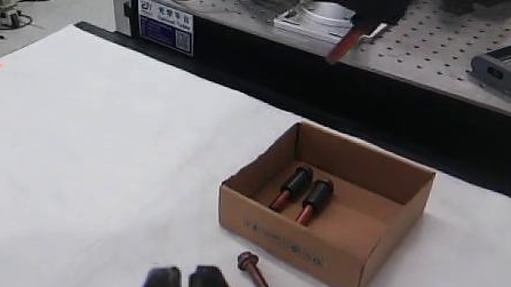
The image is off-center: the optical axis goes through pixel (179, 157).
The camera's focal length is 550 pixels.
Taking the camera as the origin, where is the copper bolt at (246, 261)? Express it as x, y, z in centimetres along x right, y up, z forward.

(5.8, -9.4, 49.9)

